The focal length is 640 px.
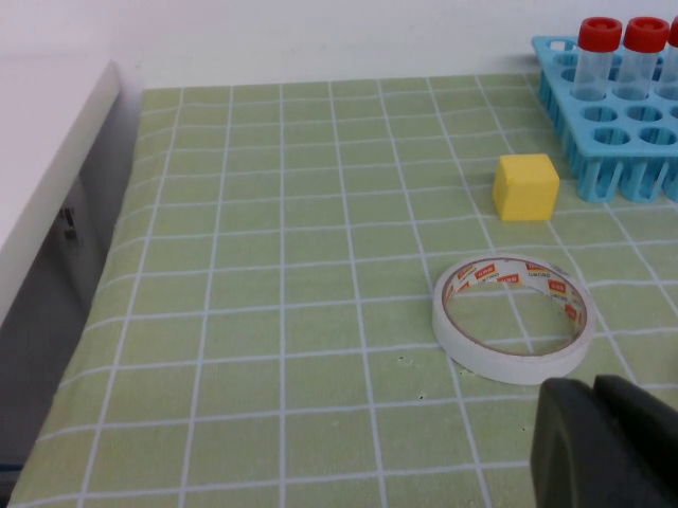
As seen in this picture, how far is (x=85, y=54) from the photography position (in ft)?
2.212

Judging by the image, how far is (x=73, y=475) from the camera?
34.8cm

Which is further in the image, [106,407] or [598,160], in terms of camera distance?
[598,160]

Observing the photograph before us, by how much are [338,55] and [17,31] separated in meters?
0.325

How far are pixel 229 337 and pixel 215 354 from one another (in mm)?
16

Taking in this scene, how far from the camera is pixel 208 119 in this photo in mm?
664

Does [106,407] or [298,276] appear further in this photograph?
[298,276]

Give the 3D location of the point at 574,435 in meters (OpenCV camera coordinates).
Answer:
(0.032, 0.024, 0.091)

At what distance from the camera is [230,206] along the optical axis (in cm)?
54.4

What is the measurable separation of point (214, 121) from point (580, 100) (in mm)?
351

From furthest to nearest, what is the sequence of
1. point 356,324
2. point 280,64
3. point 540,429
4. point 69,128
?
point 280,64
point 69,128
point 356,324
point 540,429

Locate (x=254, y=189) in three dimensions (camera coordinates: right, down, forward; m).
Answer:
(-0.077, -0.064, 0.564)

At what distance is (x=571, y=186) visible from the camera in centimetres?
56.2

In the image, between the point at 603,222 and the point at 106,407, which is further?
the point at 603,222

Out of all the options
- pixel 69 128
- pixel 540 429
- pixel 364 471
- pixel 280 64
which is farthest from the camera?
pixel 280 64

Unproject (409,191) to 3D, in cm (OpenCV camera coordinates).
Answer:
(5.8, -6.3, 56.0)

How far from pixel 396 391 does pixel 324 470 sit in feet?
0.223

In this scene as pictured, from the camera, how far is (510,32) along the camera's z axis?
2.249ft

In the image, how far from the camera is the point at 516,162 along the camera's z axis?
52.2 centimetres

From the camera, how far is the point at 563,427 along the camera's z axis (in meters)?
0.097

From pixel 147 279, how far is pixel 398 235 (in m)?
0.194

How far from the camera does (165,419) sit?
37.5 centimetres
